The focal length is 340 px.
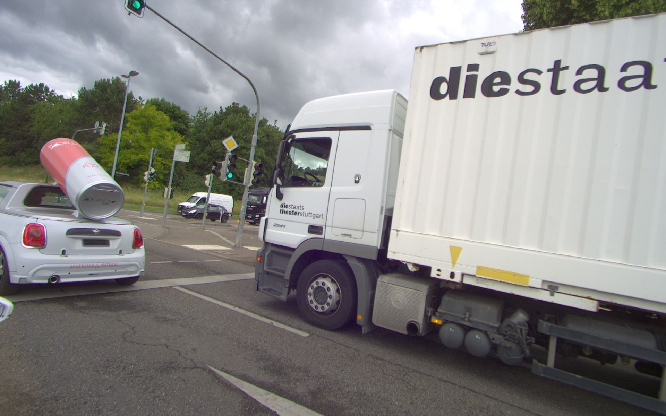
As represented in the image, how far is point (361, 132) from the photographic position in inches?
183

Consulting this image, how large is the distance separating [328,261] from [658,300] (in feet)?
12.7

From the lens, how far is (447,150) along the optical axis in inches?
157

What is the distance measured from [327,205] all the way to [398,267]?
55.6 inches

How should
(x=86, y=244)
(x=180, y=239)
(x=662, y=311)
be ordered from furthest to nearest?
1. (x=180, y=239)
2. (x=86, y=244)
3. (x=662, y=311)

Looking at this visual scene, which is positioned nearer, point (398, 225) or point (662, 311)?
point (662, 311)

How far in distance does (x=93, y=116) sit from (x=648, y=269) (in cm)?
6451

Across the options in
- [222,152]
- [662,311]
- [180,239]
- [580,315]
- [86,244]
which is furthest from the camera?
[222,152]

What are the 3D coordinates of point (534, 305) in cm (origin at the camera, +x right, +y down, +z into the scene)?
(240, 103, 412)

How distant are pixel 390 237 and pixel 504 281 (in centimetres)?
137

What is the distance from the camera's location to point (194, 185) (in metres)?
52.2

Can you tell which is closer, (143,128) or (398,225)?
(398,225)

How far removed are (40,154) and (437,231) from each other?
236 ft

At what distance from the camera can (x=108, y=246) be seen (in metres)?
4.56

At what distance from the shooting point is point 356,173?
4606mm

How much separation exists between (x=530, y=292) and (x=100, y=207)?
17.1 feet

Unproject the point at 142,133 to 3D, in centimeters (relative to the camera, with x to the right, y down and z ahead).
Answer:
(-2714, -1138, 4841)

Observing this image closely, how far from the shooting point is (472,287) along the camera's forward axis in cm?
377

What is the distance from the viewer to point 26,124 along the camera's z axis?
179 feet

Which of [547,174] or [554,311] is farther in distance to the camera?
[554,311]

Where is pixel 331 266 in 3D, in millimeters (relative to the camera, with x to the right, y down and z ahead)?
(-42, 751, 5445)

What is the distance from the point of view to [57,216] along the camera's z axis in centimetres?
457

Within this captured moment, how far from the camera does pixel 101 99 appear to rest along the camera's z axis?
4762 centimetres
